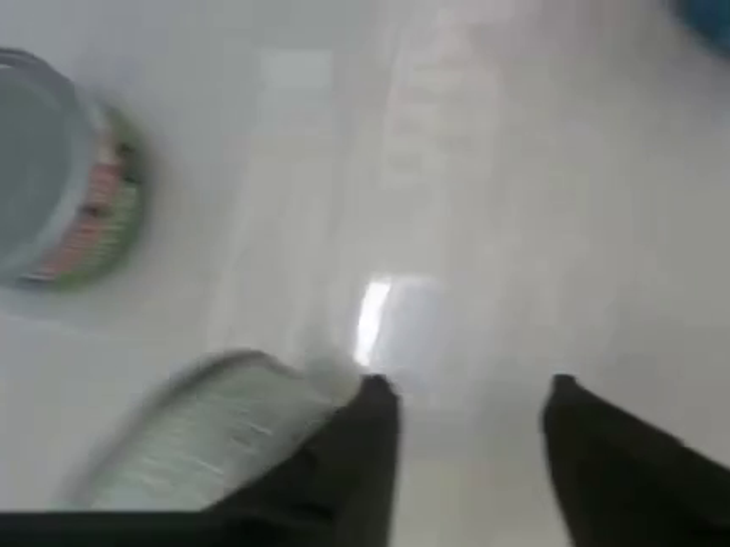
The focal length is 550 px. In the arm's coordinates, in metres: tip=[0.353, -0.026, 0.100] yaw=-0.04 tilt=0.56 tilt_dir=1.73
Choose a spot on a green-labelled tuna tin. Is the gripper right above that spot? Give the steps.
Green-labelled tuna tin: at (9, 188)
Where the gripper would land: (478, 412)
Gap right in the image ≈ -0.155 m
Gap up in the image ≈ 0.075 m
Image right, in the arm's axes = (cos(yaw), sin(yaw)) = (cos(-0.04), sin(-0.04)) = (0.999, -0.040)
Image up, in the arm's axes = (-sin(yaw), cos(yaw)) = (0.040, 0.999)
Move = gap right × image right + gap up × image up = -0.155 × (0.999, -0.040) + 0.075 × (0.040, 0.999) = (-0.152, 0.081) m
Target = tip + move = (0.353, -0.026) + (-0.152, 0.081) = (0.201, 0.055) m
Length of the move = √((-0.152)² + 0.081²) = 0.172 m
Lined up (within 0.02 m)? 0.172 ≥ 0.02, so no
